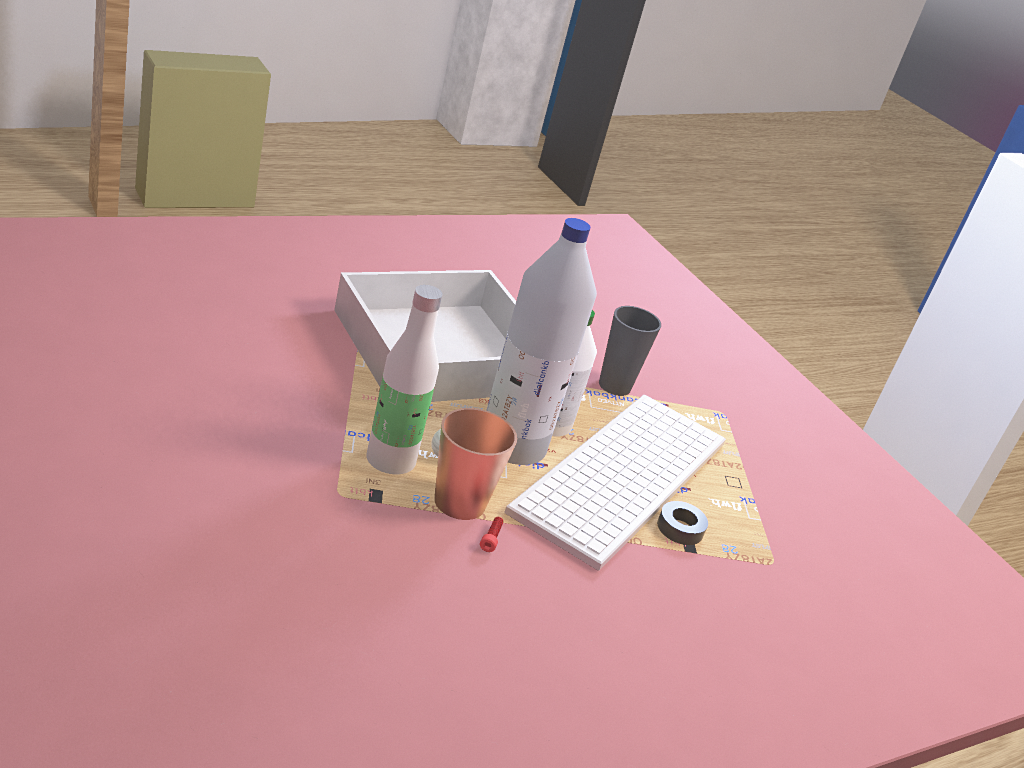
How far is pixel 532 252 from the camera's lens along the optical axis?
1920mm

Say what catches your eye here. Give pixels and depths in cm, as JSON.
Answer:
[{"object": "bolt", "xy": [492, 535], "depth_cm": 126.8}]

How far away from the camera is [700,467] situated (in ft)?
4.922

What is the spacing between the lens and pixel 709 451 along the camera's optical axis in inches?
59.79

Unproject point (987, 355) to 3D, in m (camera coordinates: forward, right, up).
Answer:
(2.465, 1.018, 0.061)

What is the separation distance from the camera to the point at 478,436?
1.324 metres

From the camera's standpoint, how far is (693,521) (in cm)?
139.1

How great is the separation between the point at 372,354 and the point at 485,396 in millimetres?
158

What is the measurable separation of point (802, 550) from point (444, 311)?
2.011ft

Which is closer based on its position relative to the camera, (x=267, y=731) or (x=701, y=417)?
(x=267, y=731)

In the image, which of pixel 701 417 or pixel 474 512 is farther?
pixel 701 417

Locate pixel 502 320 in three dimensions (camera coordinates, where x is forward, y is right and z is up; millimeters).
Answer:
(1662, -14, 92)

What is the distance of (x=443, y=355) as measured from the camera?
158.1 cm

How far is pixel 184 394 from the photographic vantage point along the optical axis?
1.378m

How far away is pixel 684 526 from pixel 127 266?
2.740ft

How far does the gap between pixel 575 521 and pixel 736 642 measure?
0.733ft

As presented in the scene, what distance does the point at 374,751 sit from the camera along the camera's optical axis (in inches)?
40.06
